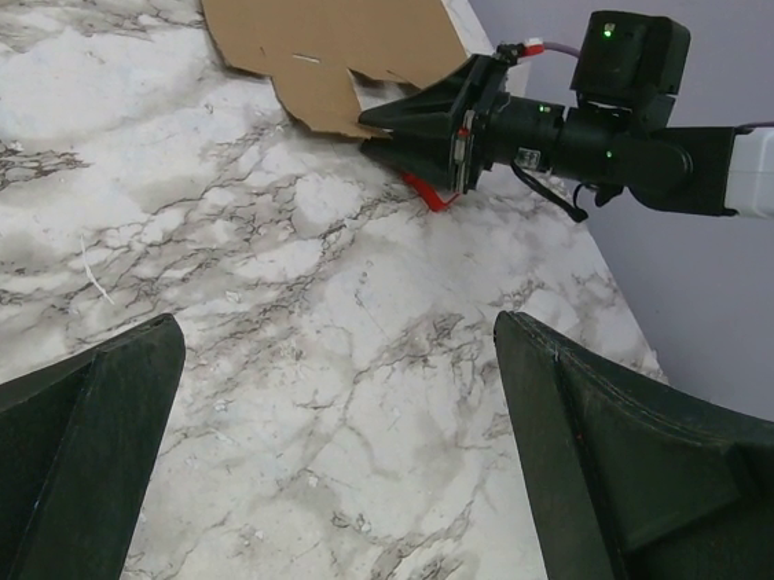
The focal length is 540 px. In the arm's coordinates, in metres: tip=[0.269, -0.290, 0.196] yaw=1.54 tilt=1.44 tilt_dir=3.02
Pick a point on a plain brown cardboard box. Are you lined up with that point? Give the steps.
Plain brown cardboard box: pixel (307, 8)
Spot straight below the gripper: (144, 442)
Gap right in the picture ≈ 0.067 m
Gap up in the picture ≈ 0.401 m
Picture right, in the arm's axes = (cos(yaw), sin(yaw)) = (cos(1.54), sin(1.54)) = (0.031, 1.000)
Picture up, in the arm's axes = (-sin(yaw), cos(yaw)) = (-1.000, 0.031)
Move = gap right × picture right + gap up × picture up = 0.067 × (0.031, 1.000) + 0.401 × (-1.000, 0.031) = (-0.399, 0.079) m
Goal = tip + move = (0.269, -0.290) + (-0.399, 0.079) = (-0.130, -0.211) m
Length of the move = √((-0.399)² + 0.079²) = 0.407 m
Lined up (within 0.02 m)? 0.407 ≥ 0.02, so no
